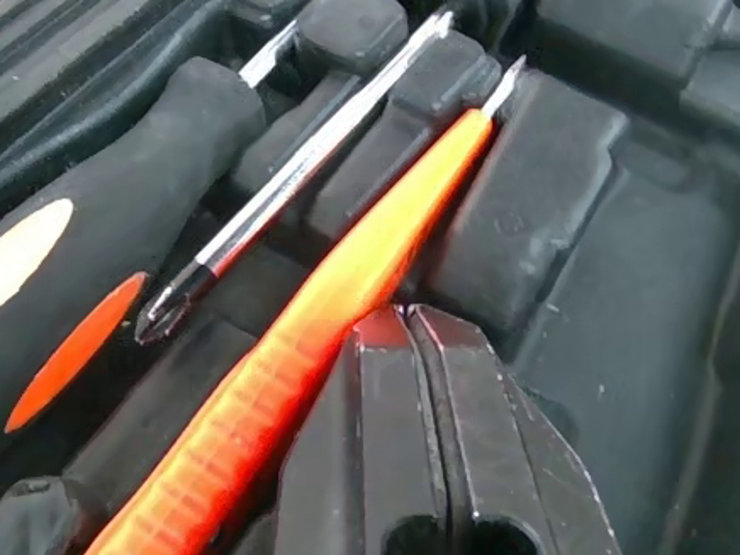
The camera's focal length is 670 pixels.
The camera sees the surface at x=689, y=479 at a depth of 4 in.
Looking through the camera, the surface at x=360, y=387 is about 3 in away.
The actual distance between the surface at x=192, y=552 and the surface at x=406, y=87 is close to 3 in.
Measured point to point, the surface at x=654, y=109 and the surface at x=260, y=158 are 3 in apart.
The surface at x=654, y=109 lies at roughly 5 in from the camera.
The depth of the surface at x=192, y=552 is 3 in.
The camera sees the surface at x=260, y=158 at a depth of 5 in.
The camera is separated from the surface at x=406, y=87 by 5 in.
